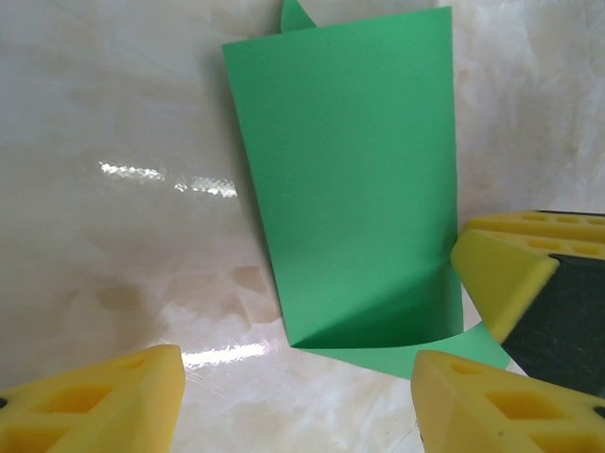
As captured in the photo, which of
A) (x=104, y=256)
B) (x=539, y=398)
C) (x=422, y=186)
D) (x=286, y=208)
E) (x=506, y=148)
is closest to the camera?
(x=539, y=398)

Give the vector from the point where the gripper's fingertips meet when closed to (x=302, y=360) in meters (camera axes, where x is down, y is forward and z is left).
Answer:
(0.014, 0.042, -0.001)

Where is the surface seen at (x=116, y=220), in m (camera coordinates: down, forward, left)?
(-0.002, 0.090, 0.044)

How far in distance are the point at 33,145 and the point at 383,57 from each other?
9.7 cm

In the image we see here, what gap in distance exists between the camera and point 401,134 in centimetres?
12.7

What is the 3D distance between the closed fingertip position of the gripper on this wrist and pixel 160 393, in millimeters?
33

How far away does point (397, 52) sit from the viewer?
11.7 cm

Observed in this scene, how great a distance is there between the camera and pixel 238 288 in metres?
0.11

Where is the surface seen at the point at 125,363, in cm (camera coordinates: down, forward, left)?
(2.9, 7.9, 3.7)

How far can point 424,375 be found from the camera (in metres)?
0.09

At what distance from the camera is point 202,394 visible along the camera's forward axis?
0.378 feet

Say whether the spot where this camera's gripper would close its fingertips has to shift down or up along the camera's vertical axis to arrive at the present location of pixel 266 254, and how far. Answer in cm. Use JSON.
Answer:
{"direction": "up", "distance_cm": 2.7}

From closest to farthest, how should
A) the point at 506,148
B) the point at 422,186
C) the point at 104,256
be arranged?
1. the point at 104,256
2. the point at 422,186
3. the point at 506,148

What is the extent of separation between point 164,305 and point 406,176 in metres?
0.09

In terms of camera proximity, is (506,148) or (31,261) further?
(506,148)

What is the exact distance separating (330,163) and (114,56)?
64mm

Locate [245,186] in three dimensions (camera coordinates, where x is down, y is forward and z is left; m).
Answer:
(-0.013, 0.108, 0.015)

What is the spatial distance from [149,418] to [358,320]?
81 mm

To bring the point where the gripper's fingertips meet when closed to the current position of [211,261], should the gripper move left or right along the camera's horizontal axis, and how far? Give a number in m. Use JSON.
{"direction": "left", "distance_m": 0.025}

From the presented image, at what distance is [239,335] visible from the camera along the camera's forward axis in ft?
0.39

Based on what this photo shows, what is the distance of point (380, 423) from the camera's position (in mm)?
173

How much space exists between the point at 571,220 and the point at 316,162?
0.09 metres

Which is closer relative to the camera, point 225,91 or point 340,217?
point 225,91

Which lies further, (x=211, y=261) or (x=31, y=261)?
(x=211, y=261)

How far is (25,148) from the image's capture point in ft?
0.25

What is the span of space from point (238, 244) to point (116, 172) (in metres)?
0.04

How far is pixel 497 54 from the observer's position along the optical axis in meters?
0.16
